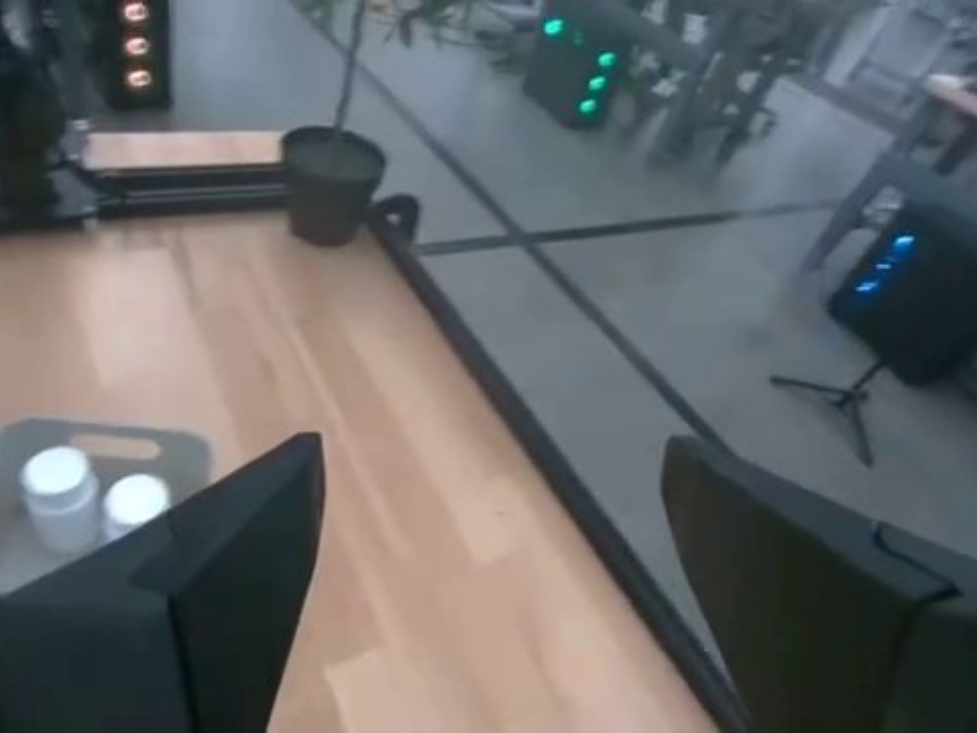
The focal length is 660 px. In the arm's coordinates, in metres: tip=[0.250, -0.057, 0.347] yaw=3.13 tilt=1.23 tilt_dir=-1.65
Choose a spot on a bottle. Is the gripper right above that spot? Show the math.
Bottle: pixel (58, 481)
Spot straight below the gripper: below the picture
Gap right in the picture ~ -0.190 m
Gap up in the picture ~ 0.192 m
Picture right, in the arm's axes = (cos(yaw), sin(yaw)) = (cos(3.13), sin(3.13)) = (-1.000, 0.012)
Picture up, in the arm's axes = (-sin(yaw), cos(yaw)) = (-0.012, -1.000)
Move = gap right * picture right + gap up * picture up = -0.190 * (-1.000, 0.012) + 0.192 * (-0.012, -1.000) = (0.188, -0.194) m
Goal = tip + move = (0.250, -0.057) + (0.188, -0.194) = (0.438, -0.251) m
Distance to move = sqrt(0.188**2 + (-0.194)**2) = 0.270 m
Lined up (within 0.02 m)? 0.270 >= 0.02, so no
